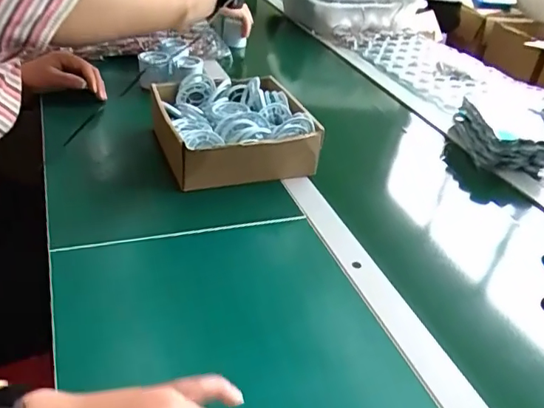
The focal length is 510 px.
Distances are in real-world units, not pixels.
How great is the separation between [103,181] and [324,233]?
1.028 feet

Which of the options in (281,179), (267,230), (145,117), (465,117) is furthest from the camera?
(465,117)

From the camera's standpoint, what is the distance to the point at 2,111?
68.4 cm

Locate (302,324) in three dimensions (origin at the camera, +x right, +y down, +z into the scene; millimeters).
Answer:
(40, 160, 682)

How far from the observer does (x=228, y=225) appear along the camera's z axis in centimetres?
61.0

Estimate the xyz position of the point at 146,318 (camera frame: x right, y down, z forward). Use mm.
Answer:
(-163, 148, 657)

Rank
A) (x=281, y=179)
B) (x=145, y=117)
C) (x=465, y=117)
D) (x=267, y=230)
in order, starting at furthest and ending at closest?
(x=465, y=117)
(x=145, y=117)
(x=281, y=179)
(x=267, y=230)

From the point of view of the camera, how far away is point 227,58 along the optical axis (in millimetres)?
1193

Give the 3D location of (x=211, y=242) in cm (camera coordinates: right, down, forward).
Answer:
(-7.3, 4.6, 60.8)

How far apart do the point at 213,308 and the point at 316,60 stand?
998mm

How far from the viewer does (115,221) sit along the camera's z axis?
2.144ft

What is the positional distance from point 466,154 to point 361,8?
0.703 meters

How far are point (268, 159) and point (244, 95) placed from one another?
0.227m

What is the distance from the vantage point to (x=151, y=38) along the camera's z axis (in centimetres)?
102.9

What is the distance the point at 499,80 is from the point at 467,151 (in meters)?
0.471

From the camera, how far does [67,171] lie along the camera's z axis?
0.695 m

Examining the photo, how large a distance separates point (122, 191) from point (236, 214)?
0.181m

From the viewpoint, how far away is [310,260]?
2.160 feet

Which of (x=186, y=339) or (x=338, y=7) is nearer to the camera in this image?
(x=186, y=339)

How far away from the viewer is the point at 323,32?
144.9cm

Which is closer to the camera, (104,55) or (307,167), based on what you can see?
(307,167)

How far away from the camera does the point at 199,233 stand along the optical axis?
59.5 cm

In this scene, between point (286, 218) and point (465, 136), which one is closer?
point (286, 218)
